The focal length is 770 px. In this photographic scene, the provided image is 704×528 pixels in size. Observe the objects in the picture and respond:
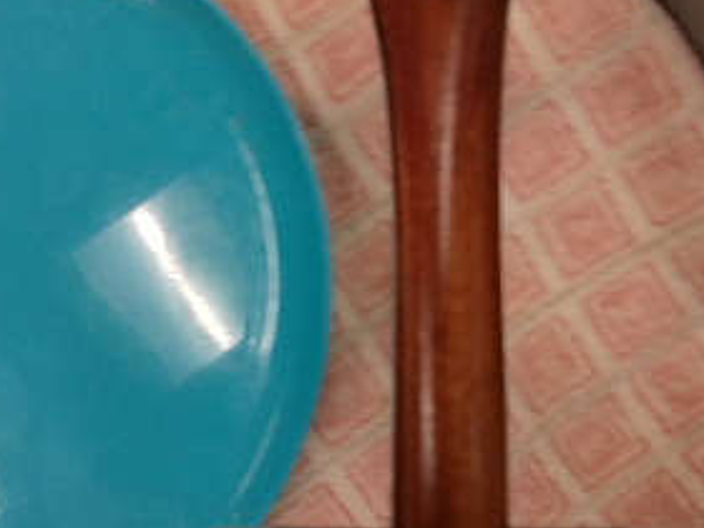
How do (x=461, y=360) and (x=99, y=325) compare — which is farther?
(x=99, y=325)

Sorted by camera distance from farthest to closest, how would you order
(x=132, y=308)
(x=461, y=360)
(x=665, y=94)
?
(x=132, y=308), (x=665, y=94), (x=461, y=360)

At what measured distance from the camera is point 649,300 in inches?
6.64

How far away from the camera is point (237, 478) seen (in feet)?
0.58

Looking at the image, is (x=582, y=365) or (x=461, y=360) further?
(x=582, y=365)

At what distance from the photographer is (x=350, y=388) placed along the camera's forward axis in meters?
0.18

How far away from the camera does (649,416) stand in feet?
0.56

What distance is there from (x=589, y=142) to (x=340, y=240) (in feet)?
0.20

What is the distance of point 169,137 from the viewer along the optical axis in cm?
18.0

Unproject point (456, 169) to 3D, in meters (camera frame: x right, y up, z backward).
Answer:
(0.010, 0.009, -0.075)

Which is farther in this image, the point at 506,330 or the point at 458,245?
the point at 506,330

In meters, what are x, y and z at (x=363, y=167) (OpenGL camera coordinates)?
(0.003, 0.022, -0.176)

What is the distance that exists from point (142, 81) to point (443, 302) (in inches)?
5.10

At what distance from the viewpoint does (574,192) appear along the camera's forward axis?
0.559ft

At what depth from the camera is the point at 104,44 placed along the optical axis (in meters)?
0.18

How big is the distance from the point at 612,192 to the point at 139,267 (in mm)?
109

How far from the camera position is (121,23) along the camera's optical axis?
182 millimetres

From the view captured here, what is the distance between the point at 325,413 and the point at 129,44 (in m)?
0.10

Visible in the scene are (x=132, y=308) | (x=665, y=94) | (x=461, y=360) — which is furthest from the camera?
(x=132, y=308)

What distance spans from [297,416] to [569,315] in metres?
0.07

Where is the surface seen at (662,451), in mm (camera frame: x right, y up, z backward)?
(69, -42, -170)

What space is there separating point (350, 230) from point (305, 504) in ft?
0.21

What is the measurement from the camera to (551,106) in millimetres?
169
